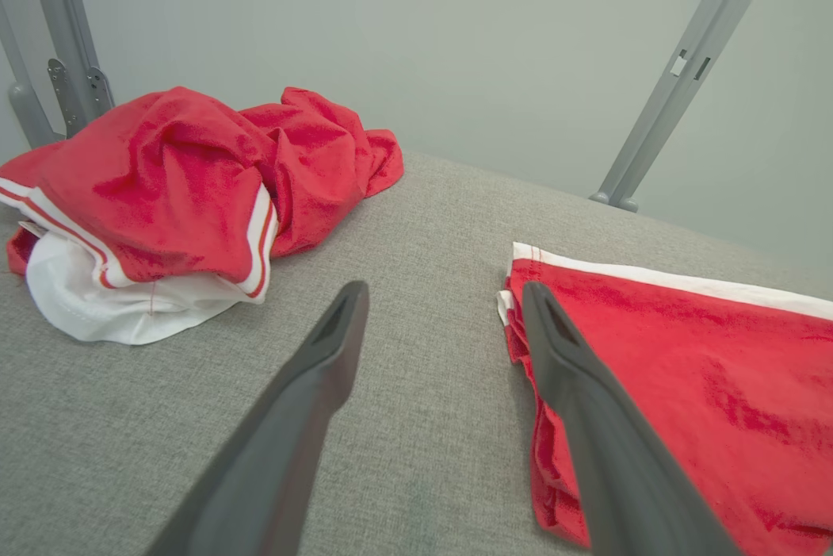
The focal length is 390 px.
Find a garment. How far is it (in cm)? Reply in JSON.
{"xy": [192, 189], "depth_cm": 18.7}
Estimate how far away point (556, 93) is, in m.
0.601
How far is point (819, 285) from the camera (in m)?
0.337
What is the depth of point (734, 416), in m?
0.196
